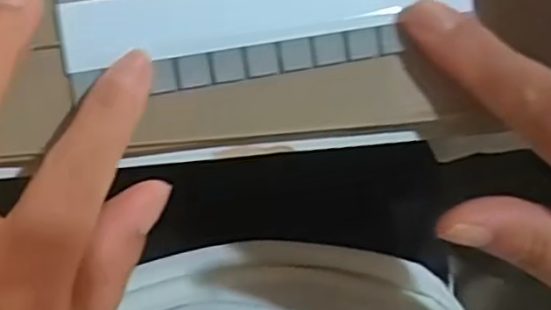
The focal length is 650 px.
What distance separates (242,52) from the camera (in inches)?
7.92

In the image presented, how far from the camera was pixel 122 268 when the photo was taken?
0.19 m

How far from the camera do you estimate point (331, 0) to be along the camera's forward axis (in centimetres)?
20.5

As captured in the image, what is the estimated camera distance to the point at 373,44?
210 mm

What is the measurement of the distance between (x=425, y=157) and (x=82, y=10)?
0.904 ft

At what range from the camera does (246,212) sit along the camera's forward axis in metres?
0.44

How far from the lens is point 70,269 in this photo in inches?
6.52

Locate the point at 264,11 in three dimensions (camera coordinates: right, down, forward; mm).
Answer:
(-4, -44, 201)

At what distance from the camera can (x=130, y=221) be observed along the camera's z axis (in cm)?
18.4

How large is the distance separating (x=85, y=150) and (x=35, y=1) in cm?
4.3

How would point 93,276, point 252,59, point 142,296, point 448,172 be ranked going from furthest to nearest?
point 448,172, point 142,296, point 252,59, point 93,276

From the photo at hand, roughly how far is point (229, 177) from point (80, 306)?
0.871ft

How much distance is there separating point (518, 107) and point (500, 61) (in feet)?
0.05

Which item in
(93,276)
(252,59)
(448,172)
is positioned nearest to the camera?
(93,276)

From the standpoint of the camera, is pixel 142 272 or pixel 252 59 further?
pixel 142 272

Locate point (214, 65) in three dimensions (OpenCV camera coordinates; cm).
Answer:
(-1.9, -2.8, 20.0)

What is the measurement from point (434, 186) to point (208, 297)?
0.17 metres

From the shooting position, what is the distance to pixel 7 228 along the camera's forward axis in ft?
0.51

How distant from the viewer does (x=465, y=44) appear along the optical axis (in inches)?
8.03

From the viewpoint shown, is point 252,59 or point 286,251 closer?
point 252,59

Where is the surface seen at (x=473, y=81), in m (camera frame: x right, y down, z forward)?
(0.058, -0.022, 0.204)

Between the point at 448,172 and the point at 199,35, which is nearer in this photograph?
the point at 199,35
